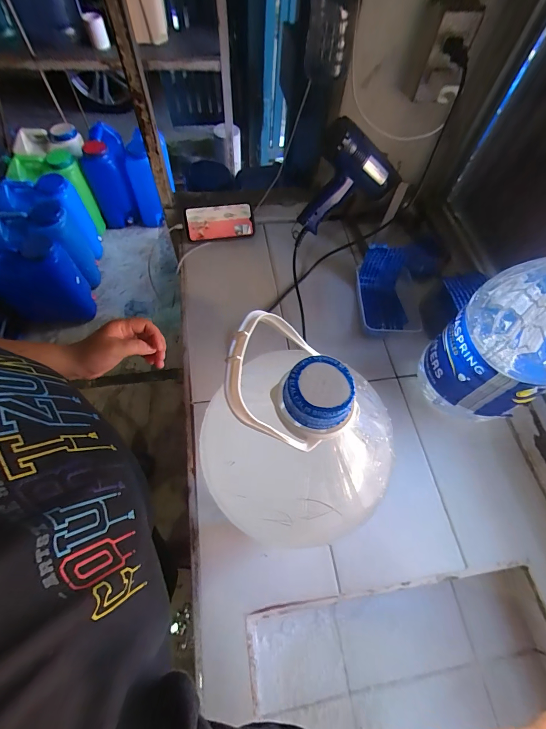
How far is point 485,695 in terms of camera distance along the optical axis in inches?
18.37

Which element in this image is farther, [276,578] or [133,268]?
[133,268]

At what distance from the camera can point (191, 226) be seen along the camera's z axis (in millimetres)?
715

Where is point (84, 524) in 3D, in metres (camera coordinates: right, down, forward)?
(-0.130, 0.110, 0.225)

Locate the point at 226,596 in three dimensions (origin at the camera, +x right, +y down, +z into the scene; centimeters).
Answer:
(-6.6, 32.5, 45.7)

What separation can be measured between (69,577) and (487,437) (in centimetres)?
66.6

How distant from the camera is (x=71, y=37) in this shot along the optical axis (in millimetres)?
1130

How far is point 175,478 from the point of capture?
1253 millimetres

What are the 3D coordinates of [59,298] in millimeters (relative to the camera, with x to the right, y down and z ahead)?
(-902, -279, 1380)

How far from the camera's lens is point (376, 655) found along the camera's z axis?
485mm

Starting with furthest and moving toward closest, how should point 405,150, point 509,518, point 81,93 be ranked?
point 81,93 → point 405,150 → point 509,518

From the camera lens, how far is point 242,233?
29.10 inches

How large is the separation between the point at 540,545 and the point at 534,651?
0.151 metres

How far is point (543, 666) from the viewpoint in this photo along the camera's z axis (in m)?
0.480

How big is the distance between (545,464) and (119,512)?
2.131 feet

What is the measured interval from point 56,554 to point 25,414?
0.100 meters

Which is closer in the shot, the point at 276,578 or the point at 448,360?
the point at 276,578

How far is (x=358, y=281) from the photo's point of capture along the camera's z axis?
696 mm

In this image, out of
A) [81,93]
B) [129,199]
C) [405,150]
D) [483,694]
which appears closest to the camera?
[483,694]

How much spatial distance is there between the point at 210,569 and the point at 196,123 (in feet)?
6.413

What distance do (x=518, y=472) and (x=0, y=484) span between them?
729 mm

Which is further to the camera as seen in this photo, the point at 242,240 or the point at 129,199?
the point at 129,199

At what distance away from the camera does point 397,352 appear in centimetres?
66.0
